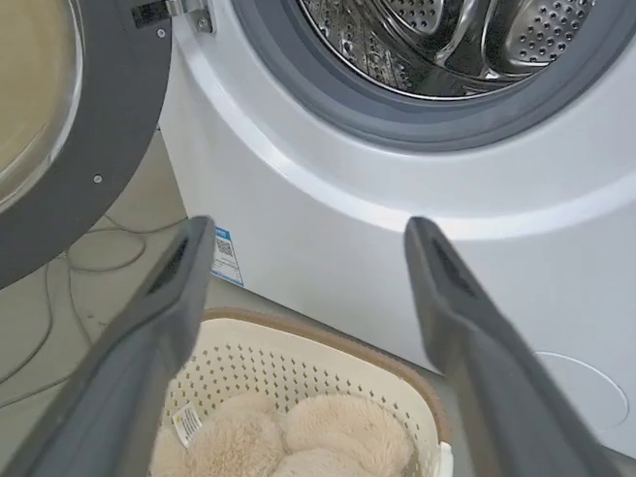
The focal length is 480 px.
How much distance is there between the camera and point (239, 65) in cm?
47.5

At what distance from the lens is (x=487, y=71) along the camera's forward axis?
715mm

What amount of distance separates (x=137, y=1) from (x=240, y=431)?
40.2cm

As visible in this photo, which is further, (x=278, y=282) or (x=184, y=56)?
(x=278, y=282)

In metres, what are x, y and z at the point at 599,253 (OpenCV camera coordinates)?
(0.215, 0.011, 0.374)

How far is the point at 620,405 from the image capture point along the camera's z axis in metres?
0.459

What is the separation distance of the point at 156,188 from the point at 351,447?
749mm

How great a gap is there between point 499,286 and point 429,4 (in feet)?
1.535

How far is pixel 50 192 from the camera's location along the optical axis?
44.8 cm

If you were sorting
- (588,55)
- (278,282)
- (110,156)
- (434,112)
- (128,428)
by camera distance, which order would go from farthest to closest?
1. (278,282)
2. (110,156)
3. (434,112)
4. (588,55)
5. (128,428)

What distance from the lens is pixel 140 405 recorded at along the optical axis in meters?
0.071

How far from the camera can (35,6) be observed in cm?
37.4

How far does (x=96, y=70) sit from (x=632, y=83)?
42.9 centimetres

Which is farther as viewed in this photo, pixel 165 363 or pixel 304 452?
pixel 304 452

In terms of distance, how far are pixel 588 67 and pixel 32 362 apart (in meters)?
0.764

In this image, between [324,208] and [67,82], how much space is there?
0.899 feet

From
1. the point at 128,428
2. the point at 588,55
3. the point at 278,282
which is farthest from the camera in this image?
the point at 278,282

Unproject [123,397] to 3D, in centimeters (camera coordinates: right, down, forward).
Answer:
(-2.8, 2.3, 6.9)

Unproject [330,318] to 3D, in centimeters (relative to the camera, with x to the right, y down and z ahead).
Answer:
(1.5, 10.2, 63.2)

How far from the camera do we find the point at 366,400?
48.4 cm

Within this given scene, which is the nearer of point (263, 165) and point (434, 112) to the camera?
point (434, 112)

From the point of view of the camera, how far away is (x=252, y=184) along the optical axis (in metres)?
0.549

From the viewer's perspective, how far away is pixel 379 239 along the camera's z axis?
19.35 inches
